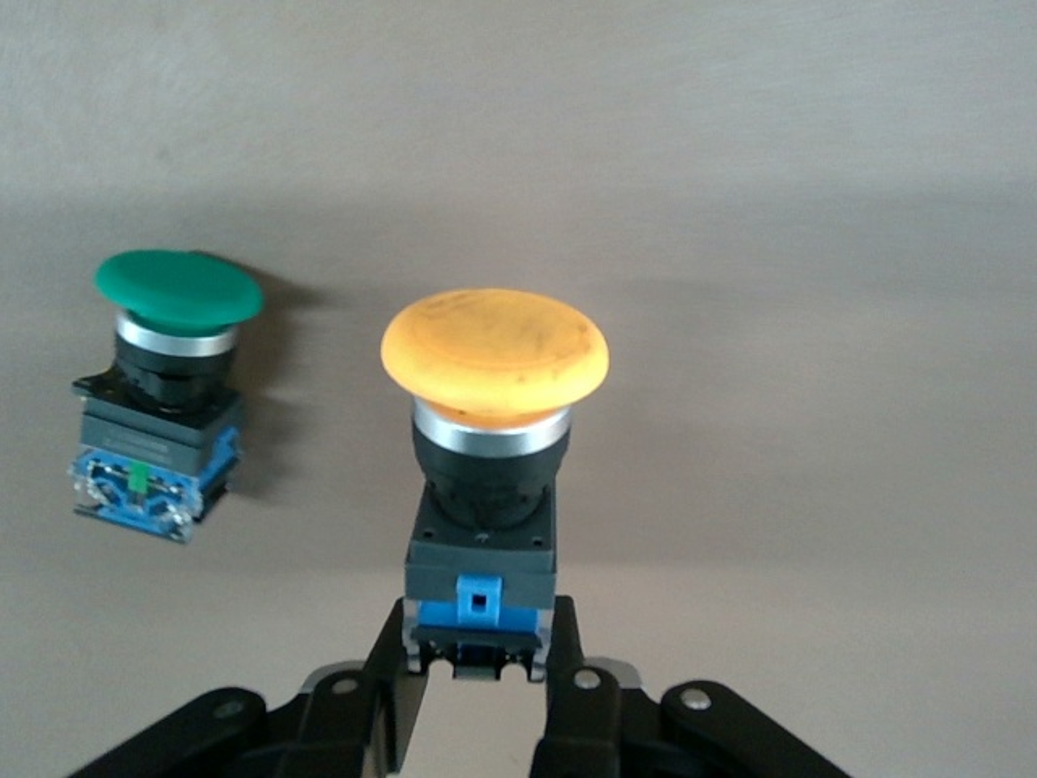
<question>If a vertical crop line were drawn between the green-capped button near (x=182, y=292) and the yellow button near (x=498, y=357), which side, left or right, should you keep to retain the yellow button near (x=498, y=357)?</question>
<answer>right</answer>
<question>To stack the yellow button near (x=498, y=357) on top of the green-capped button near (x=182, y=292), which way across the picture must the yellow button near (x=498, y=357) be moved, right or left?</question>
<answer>left</answer>
